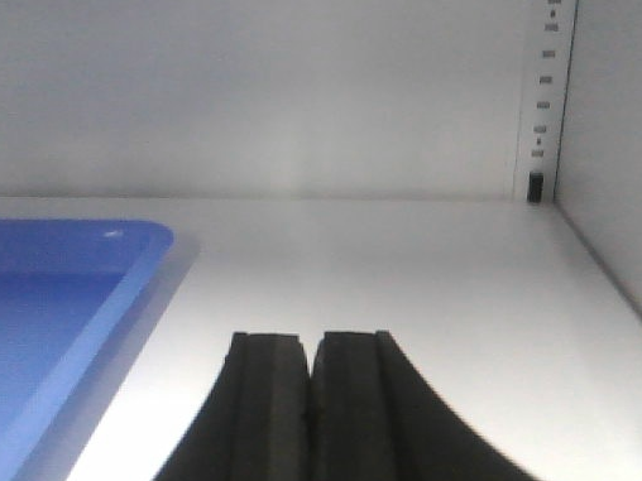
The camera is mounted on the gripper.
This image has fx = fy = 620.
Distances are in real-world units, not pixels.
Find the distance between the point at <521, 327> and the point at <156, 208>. ~30.6 centimetres.
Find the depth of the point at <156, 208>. ~50.7 centimetres.
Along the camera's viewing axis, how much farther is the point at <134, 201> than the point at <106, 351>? ~21.0 centimetres.
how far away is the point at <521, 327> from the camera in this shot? ~33.1 centimetres.
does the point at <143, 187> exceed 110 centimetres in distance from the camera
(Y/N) N.
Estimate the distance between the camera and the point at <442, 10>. ~46.5 centimetres.
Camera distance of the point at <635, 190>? ~36.4 centimetres.
